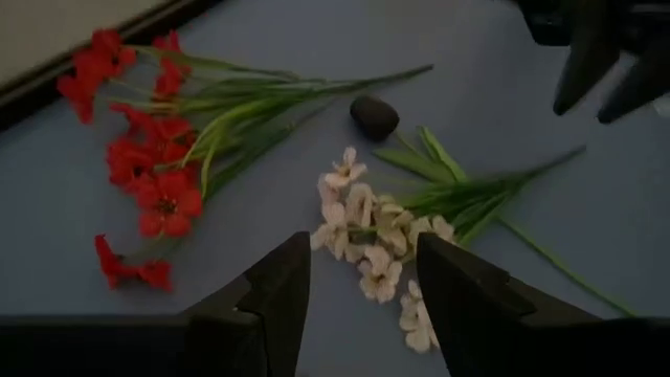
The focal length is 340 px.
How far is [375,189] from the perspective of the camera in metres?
0.292

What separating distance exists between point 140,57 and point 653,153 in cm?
56.5

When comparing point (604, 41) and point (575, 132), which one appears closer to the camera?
point (604, 41)

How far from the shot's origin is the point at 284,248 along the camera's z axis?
3.62 inches

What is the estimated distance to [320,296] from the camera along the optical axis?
23.4 cm

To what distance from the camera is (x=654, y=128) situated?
1.379 ft

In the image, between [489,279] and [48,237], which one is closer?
[489,279]

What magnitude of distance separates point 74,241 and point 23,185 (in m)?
0.061

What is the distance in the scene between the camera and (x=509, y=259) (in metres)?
0.279

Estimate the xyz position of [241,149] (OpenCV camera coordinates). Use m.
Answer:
(-0.080, -0.035, 0.282)

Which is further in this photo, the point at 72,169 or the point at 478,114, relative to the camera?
the point at 478,114

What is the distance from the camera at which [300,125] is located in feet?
1.033

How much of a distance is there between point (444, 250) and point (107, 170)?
0.264m

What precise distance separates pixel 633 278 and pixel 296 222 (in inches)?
11.63

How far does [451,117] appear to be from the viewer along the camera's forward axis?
35.9cm

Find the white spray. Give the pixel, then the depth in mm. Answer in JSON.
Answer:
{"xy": [378, 243], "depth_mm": 247}

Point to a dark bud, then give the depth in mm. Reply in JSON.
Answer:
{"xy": [374, 115], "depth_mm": 308}

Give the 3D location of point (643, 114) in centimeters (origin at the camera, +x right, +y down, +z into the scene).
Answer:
(39.4, -9.9, 43.2)

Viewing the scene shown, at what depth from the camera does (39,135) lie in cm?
26.1
